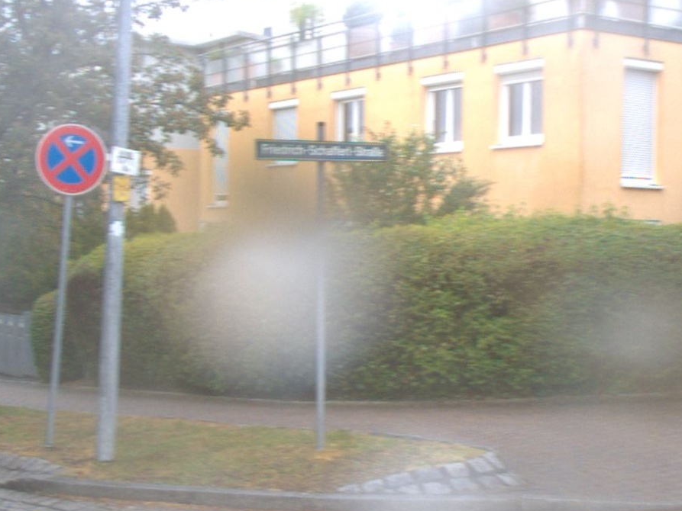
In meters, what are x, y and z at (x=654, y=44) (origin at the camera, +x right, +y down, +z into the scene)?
(5.61, -3.61, 21.80)

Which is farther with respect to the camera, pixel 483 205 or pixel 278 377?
pixel 483 205

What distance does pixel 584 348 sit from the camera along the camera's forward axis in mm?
14801

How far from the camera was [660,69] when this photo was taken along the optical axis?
22.0 meters

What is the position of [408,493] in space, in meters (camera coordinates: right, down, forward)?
(0.46, 1.52, 8.25)

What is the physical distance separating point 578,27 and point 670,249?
7392mm

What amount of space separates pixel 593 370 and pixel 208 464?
6729 mm

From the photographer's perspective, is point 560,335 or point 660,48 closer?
point 560,335

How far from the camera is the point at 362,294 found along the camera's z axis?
53.3 ft

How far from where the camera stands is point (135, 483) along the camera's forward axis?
9.20 m

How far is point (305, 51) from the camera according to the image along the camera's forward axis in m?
29.0

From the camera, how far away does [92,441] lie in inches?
443

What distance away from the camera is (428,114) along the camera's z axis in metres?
25.0

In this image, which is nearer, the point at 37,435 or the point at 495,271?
the point at 37,435

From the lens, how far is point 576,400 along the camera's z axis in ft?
48.0

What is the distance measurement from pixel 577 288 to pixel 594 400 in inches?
50.7

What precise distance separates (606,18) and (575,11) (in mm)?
562

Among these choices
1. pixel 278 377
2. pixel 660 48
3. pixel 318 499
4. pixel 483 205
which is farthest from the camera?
pixel 660 48

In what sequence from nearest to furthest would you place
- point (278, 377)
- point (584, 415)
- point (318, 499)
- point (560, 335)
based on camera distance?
point (318, 499) → point (584, 415) → point (560, 335) → point (278, 377)

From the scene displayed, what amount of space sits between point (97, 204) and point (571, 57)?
10712mm

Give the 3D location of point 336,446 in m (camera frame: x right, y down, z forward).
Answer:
(-0.03, 1.42, 9.63)

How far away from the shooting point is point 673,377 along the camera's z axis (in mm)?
15291

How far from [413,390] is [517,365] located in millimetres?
1499
